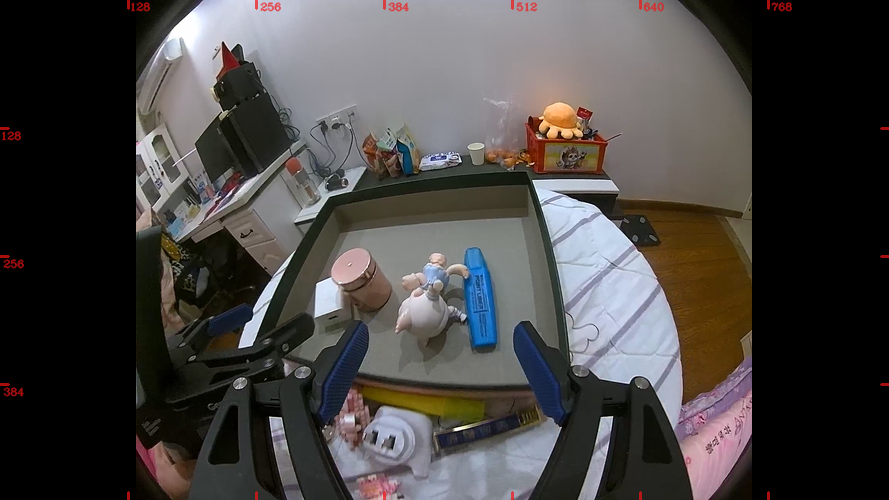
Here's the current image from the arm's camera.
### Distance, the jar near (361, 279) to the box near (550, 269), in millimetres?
166 millimetres

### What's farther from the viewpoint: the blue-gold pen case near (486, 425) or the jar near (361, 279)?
The jar

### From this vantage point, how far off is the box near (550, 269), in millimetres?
182 millimetres

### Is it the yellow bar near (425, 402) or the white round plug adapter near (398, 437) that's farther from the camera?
The yellow bar

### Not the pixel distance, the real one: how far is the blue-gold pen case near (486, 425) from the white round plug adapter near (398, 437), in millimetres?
64 millimetres

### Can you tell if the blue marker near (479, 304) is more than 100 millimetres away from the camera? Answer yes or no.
Yes

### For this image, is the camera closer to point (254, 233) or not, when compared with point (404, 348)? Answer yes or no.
No

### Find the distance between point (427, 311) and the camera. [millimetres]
181 millimetres

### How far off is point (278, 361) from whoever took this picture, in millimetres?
92 millimetres

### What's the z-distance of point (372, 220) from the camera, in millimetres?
335 millimetres

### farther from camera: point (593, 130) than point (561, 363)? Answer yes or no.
Yes

